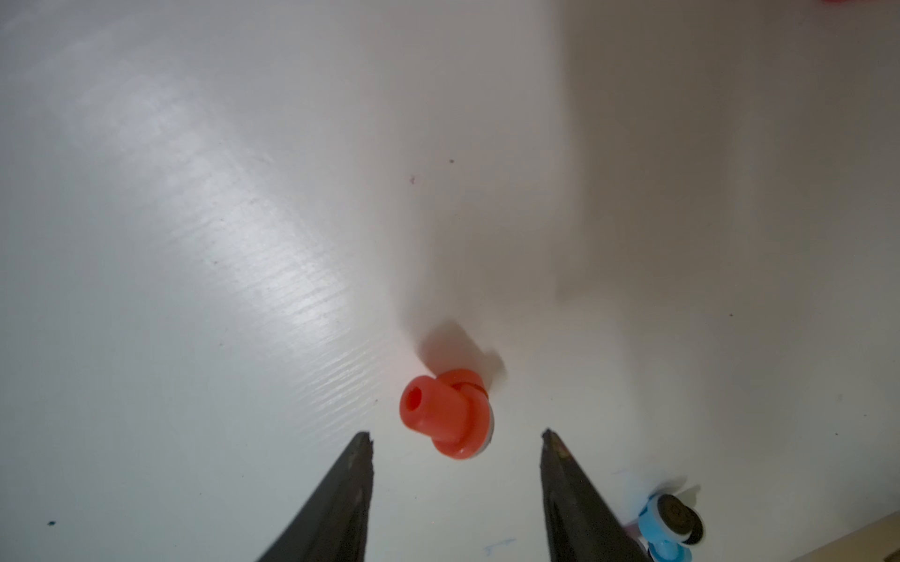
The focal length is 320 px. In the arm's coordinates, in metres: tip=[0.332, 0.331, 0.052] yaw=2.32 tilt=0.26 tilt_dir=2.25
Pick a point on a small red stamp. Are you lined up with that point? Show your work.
Small red stamp: at (445, 413)
Going straight down, the gripper lands at: (444, 398)
Error right in the picture ≈ -0.001 m
Error up in the picture ≈ -0.005 m
Picture right, in the arm's axes = (cos(yaw), sin(yaw)) = (cos(2.32), sin(2.32)) = (-0.681, 0.732)
Picture up, in the arm's axes = (-sin(yaw), cos(yaw)) = (-0.732, -0.681)
Move = error right × picture right + error up × picture up = -0.001 × (-0.681, 0.732) + (-0.005) × (-0.732, -0.681) = (0.004, 0.003) m
New position = tip + move = (0.332, 0.331) + (0.004, 0.003) = (0.336, 0.334) m
Length of the move = √(0.004² + 0.003²) = 0.005 m
Lined up (within 0.02 m)? 0.005 < 0.02, so yes
